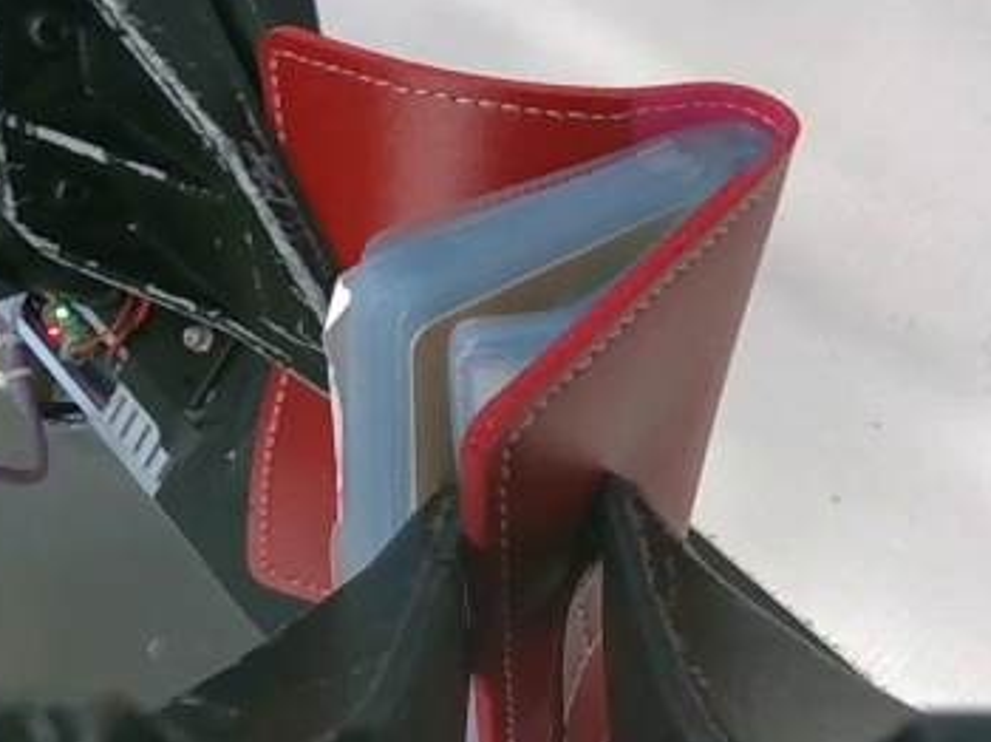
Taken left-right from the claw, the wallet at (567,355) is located 0.3 cm to the right.
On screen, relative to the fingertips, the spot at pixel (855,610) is lower.
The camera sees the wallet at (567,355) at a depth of 12.1 cm.
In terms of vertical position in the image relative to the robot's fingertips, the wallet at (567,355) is further up.
